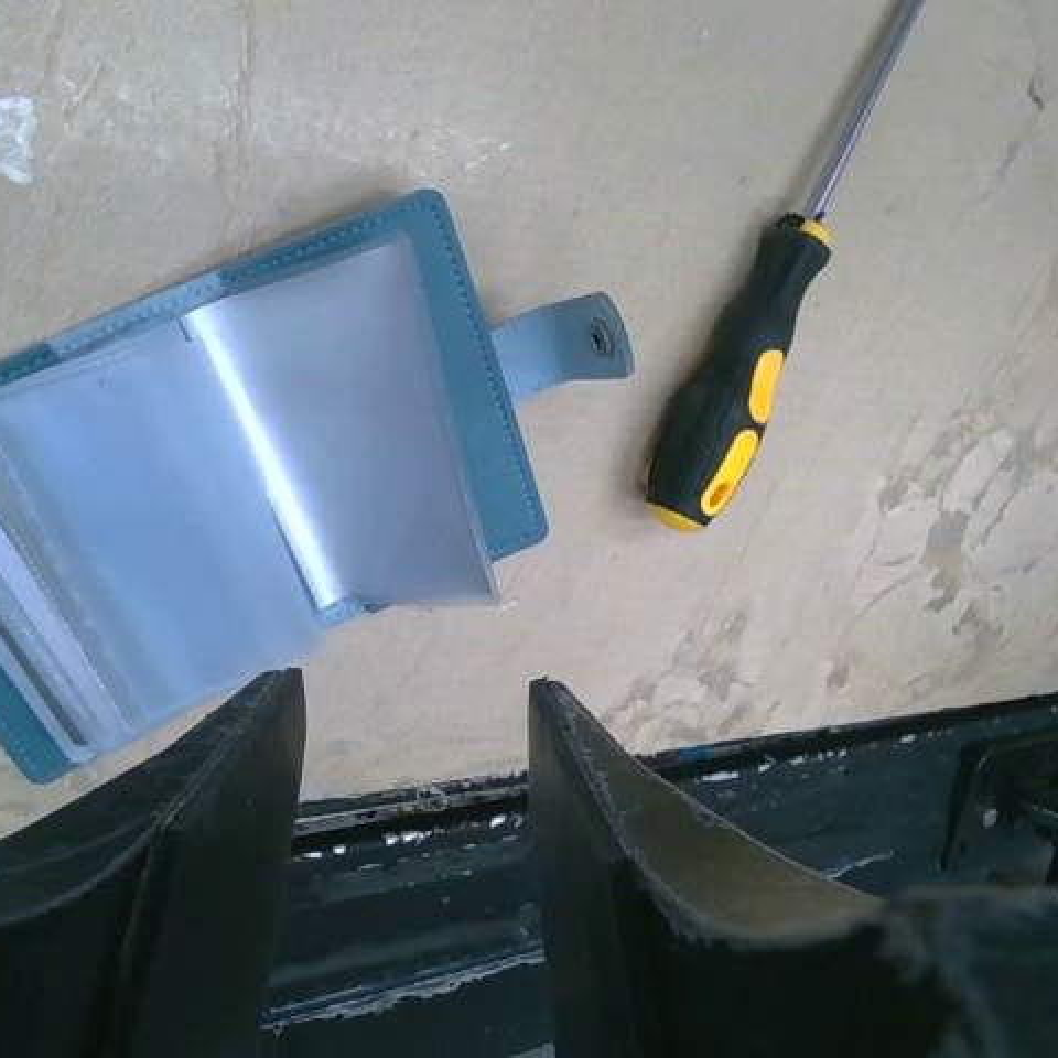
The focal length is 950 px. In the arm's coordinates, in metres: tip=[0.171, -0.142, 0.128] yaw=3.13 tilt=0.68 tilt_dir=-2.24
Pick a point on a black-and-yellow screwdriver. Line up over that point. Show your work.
Black-and-yellow screwdriver: pixel (719, 408)
Where the gripper would land: (239, 511)
Offset right in the image ≈ 0.145 m
Offset up in the image ≈ 0.018 m
Image right, in the arm's axes = (cos(yaw), sin(yaw)) = (cos(3.13), sin(3.13)) = (-1.000, 0.012)
Image up, in the arm's axes = (-sin(yaw), cos(yaw)) = (-0.012, -1.000)
Move = offset right × image right + offset up × image up = 0.145 × (-1.000, 0.012) + 0.018 × (-0.012, -1.000) = (-0.145, -0.016) m
Target = tip + move = (0.171, -0.142) + (-0.145, -0.016) = (0.026, -0.158) m
Length of the move = √((-0.145)² + (-0.016)²) = 0.146 m
Lined up to begin with (within 0.02 m)? 0.146 ≥ 0.02, so no
